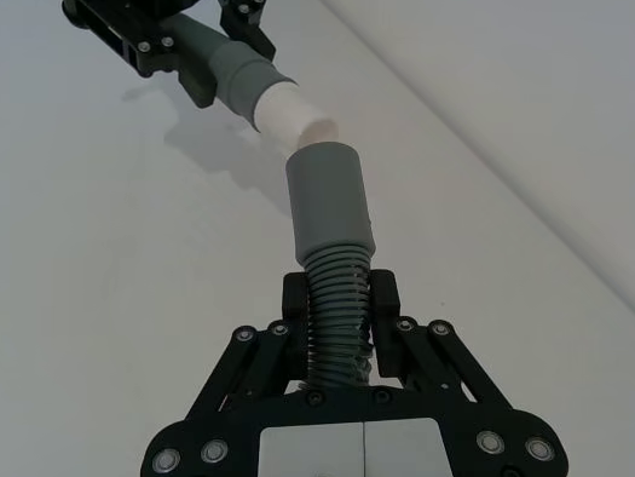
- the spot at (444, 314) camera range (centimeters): 31
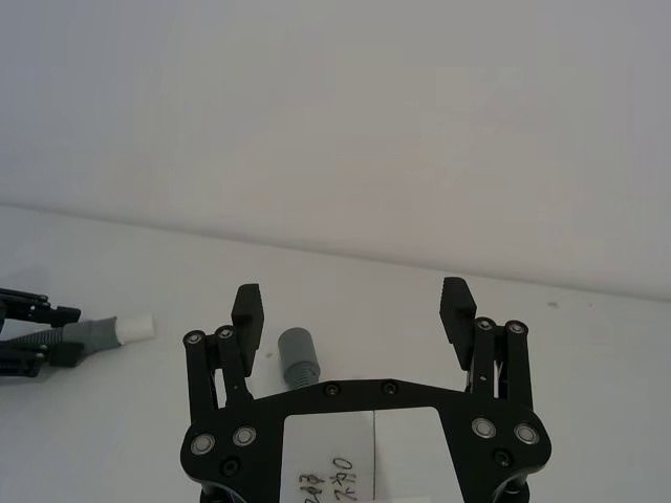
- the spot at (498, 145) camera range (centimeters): 37
